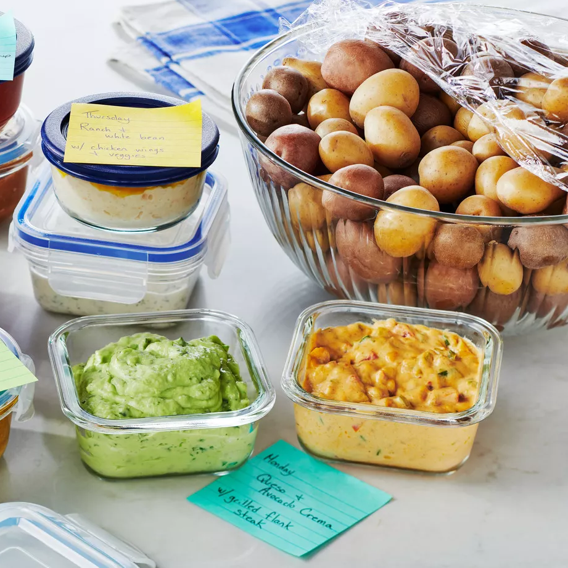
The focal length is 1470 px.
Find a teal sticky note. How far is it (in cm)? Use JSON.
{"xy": [290, 498], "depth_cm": 79.7}
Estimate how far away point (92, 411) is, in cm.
78.9
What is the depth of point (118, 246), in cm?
88.4
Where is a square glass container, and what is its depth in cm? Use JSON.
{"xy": [162, 432], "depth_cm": 77.4}
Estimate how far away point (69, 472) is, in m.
0.82
